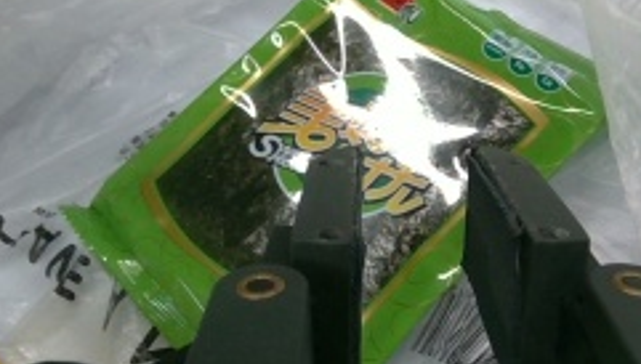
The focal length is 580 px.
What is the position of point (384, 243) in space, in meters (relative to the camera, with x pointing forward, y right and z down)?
(0.155, 0.018, 0.017)

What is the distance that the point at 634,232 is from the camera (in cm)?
15.2

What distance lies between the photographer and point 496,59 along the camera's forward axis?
0.167 m

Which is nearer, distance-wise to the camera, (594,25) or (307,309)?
(307,309)

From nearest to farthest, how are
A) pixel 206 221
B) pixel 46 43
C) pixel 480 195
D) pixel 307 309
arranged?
pixel 307 309, pixel 480 195, pixel 206 221, pixel 46 43

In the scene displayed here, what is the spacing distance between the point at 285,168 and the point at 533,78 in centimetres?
7.7

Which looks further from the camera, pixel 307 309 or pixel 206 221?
pixel 206 221

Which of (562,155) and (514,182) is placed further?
(562,155)

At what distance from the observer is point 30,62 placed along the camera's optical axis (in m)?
0.250

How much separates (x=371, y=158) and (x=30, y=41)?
0.559 ft

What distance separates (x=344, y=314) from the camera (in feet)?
0.259

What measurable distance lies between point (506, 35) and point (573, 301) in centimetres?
11.8

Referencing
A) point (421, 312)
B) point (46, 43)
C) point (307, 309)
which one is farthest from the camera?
point (46, 43)

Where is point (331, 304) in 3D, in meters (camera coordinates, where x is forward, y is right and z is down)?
(0.079, 0.002, 0.017)

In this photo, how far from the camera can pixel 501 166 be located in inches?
3.57

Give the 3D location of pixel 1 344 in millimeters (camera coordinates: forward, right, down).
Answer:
(193, -100, 51)

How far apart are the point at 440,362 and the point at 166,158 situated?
0.105 meters

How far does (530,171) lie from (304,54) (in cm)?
11.7

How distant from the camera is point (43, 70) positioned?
0.807ft

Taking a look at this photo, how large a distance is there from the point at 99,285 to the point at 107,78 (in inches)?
3.38

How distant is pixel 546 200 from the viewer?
7.9 centimetres

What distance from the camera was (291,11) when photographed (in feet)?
0.653

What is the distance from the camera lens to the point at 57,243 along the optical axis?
202 millimetres
